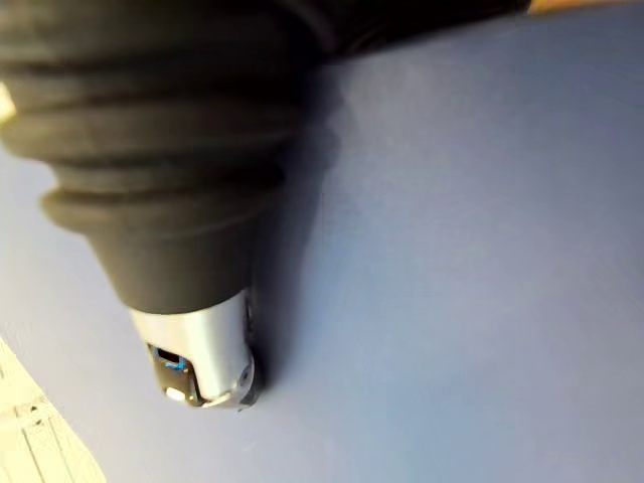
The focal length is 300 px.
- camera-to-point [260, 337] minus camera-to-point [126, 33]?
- 9.2 cm.
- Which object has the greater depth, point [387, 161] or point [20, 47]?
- That's point [387, 161].
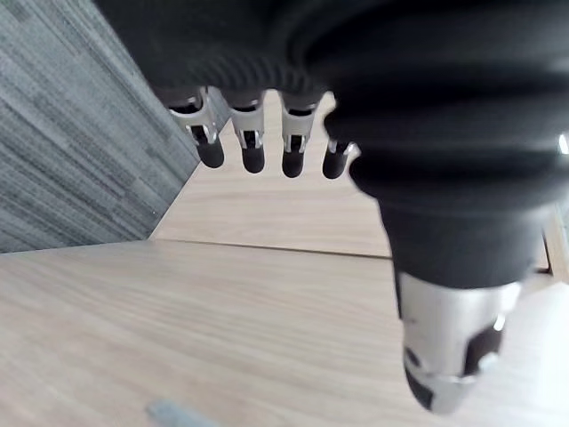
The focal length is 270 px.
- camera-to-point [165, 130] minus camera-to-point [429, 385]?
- 69.5 cm.
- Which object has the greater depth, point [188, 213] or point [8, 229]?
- That's point [188, 213].
